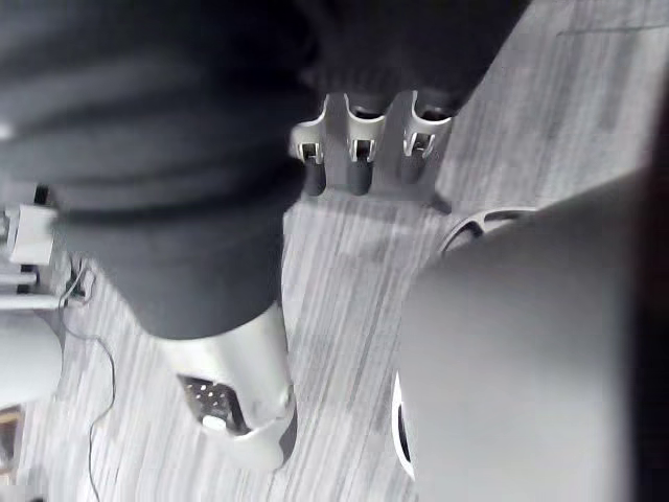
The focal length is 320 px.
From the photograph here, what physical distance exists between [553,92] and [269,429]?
2.335ft

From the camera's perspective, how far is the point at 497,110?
58.8 centimetres

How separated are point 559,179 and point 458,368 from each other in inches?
22.25

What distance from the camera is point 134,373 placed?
1.098 metres

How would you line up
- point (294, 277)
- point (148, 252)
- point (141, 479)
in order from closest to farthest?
point (148, 252), point (294, 277), point (141, 479)

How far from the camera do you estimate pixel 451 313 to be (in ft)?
0.425

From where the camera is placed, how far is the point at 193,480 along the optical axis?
2.951 feet

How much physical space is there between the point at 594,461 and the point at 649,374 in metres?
0.031

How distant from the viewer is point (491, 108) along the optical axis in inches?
23.35

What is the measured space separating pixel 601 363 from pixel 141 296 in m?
0.129

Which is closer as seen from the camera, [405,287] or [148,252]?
[148,252]

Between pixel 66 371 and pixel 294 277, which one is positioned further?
pixel 66 371

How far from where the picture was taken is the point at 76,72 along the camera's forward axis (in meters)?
0.057

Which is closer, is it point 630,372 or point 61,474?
point 630,372

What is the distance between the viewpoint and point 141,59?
0.042m

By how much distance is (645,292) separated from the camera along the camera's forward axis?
0.093m

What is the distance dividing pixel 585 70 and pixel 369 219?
17.78 inches

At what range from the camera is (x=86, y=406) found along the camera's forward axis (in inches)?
48.06

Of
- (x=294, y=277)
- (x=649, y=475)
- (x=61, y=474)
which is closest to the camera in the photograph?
(x=649, y=475)

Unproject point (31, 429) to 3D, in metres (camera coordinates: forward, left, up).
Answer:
(1.443, 1.393, -0.790)

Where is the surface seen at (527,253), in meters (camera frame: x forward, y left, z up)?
(0.115, -0.074, 0.003)

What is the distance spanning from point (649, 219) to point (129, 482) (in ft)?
4.681

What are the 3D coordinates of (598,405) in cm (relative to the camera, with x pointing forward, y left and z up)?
(9.5, -8.4, -4.4)
